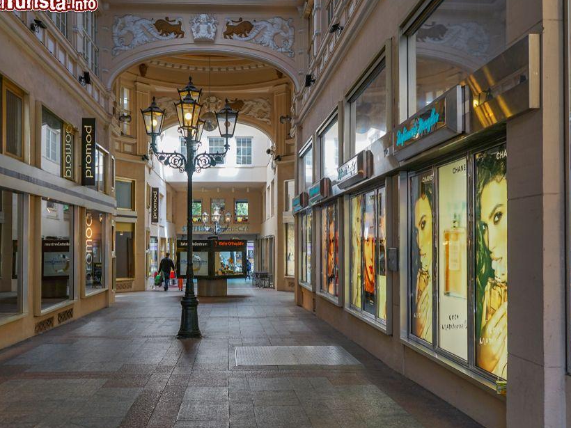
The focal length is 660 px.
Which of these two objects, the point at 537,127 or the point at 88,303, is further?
the point at 88,303

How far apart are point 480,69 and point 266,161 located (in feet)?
111

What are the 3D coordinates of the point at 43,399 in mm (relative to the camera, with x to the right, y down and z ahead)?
(-2537, 1951, 7023)

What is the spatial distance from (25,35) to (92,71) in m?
6.63

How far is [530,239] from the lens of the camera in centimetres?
490

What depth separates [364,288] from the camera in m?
11.0

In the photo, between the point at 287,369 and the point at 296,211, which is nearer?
the point at 287,369

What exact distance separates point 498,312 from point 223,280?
700 inches

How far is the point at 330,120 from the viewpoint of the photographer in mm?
14471

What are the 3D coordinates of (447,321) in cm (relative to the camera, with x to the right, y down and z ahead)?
(176, 117, 715)

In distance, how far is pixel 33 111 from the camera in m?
12.4

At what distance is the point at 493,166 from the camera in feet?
19.8

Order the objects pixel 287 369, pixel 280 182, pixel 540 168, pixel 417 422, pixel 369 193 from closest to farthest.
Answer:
pixel 540 168 → pixel 417 422 → pixel 287 369 → pixel 369 193 → pixel 280 182

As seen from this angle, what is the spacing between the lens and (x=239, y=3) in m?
19.2

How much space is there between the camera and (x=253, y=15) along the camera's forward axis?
64.9 ft

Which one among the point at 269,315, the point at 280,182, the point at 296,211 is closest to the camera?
the point at 269,315

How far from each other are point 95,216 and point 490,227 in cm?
1372

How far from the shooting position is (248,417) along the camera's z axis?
20.5 ft

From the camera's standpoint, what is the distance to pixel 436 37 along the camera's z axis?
7.64m

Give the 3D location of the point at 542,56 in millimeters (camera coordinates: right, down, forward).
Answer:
(1873, -1151, 4768)

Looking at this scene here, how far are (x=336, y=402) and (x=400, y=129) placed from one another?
3.36 meters

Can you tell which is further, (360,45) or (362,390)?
(360,45)

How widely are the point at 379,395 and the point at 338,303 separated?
5.65 m
